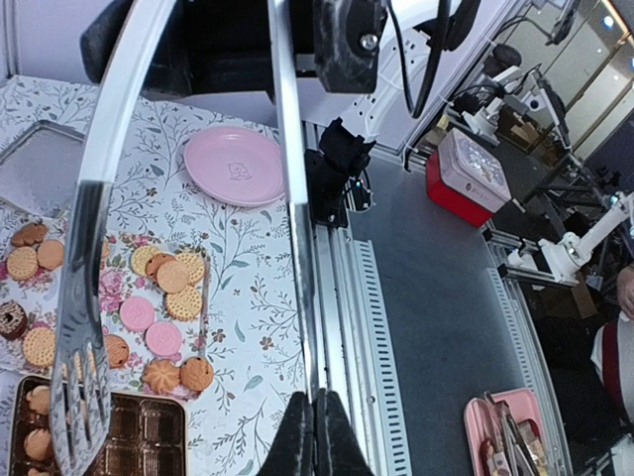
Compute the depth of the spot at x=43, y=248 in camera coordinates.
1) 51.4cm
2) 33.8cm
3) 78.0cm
2
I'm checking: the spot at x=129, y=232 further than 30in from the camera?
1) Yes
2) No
2
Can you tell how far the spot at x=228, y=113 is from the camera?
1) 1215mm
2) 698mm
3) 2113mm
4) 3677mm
2
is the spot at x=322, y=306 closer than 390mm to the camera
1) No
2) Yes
1
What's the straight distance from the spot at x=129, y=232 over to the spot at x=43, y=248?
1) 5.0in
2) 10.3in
1
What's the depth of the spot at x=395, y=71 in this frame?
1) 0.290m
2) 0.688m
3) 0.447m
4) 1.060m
3
